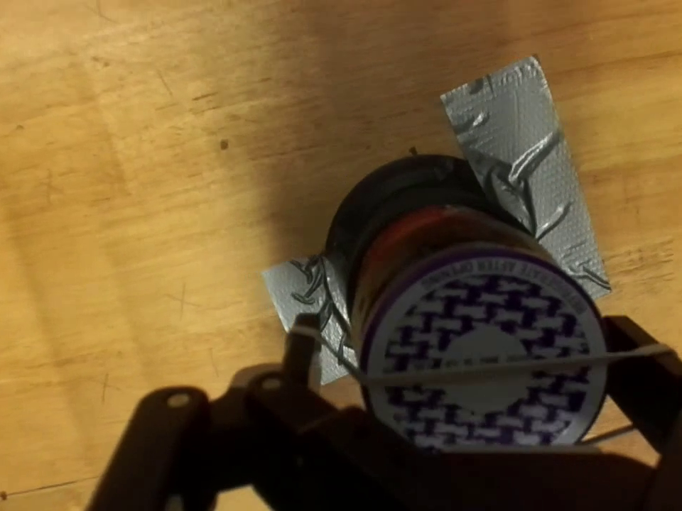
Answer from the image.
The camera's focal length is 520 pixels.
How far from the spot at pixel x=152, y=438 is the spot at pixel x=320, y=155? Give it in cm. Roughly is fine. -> 18
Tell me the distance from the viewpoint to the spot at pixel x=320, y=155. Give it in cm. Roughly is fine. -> 26
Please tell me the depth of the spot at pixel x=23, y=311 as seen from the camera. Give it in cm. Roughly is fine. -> 29
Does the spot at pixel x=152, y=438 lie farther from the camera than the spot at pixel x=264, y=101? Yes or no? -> no
